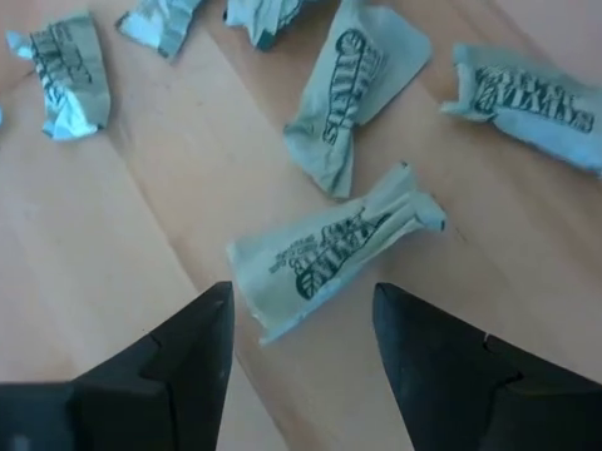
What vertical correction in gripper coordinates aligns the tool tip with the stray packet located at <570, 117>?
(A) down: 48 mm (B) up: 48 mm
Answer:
B
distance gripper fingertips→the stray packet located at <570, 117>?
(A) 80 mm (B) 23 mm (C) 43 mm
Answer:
A
